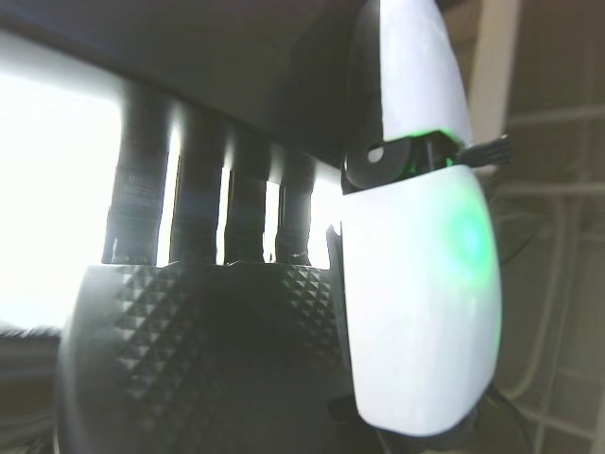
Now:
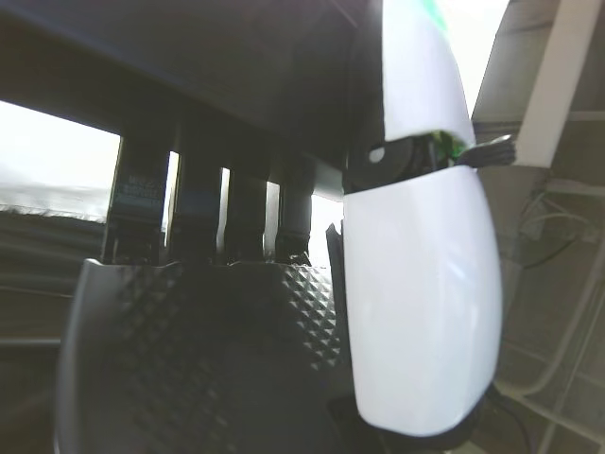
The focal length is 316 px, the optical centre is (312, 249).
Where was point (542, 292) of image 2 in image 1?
[509, 293]
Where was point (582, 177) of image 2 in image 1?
[529, 176]
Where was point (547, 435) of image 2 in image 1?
[539, 438]
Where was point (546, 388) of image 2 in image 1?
[530, 389]
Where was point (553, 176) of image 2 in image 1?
[501, 178]
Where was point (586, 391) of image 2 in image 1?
[568, 386]
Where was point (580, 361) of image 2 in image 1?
[558, 357]
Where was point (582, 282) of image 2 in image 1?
[546, 277]
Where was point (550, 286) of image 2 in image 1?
[516, 285]
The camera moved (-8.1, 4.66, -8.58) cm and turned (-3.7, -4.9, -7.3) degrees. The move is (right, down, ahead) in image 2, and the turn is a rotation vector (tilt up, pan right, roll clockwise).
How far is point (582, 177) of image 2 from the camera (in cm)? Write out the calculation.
Match in image 1: (529, 176)
Lens distortion: too large to triangulate
Estimated depth: about 176.9 cm
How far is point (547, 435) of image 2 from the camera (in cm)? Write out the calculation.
Match in image 1: (539, 438)
Lens distortion: too large to triangulate
Estimated depth: about 189.6 cm
